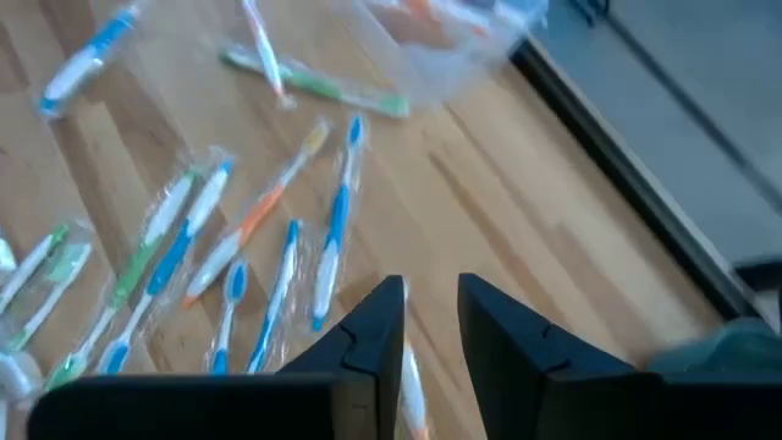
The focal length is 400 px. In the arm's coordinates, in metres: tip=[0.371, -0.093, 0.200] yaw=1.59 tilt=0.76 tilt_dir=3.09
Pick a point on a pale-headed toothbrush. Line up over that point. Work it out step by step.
Pale-headed toothbrush: at (226, 249)
Spot straight below the gripper: (393, 349)
Offset right in the image ≈ -0.128 m
Offset up in the image ≈ 0.068 m
Image right, in the arm's axes = (cos(yaw), sin(yaw)) = (cos(1.59), sin(1.59)) = (-0.019, 1.000)
Image up, in the arm's axes = (-sin(yaw), cos(yaw)) = (-1.000, -0.019)
Move = offset right * image right + offset up * image up = -0.128 * (-0.019, 1.000) + 0.068 * (-1.000, -0.019) = (-0.066, -0.129) m
Goal = tip + move = (0.371, -0.093) + (-0.066, -0.129) = (0.305, -0.222) m
Length of the move = sqrt((-0.066)^2 + (-0.129)^2) = 0.145 m
Lined up before the move (within 0.02 m)? 0.145 >= 0.02, so no
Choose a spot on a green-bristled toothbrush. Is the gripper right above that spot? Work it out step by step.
Green-bristled toothbrush: at (313, 81)
Spot straight below the gripper: (393, 349)
Offset right in the image ≈ -0.077 m
Offset up in the image ≈ 0.233 m
Image right, in the arm's axes = (cos(yaw), sin(yaw)) = (cos(1.59), sin(1.59)) = (-0.019, 1.000)
Image up, in the arm's axes = (-sin(yaw), cos(yaw)) = (-1.000, -0.019)
Move = offset right * image right + offset up * image up = -0.077 * (-0.019, 1.000) + 0.233 * (-1.000, -0.019) = (-0.232, -0.081) m
Goal = tip + move = (0.371, -0.093) + (-0.232, -0.081) = (0.139, -0.174) m
Length of the move = sqrt((-0.232)^2 + (-0.081)^2) = 0.246 m
Lined up (within 0.02 m)? 0.246 >= 0.02, so no
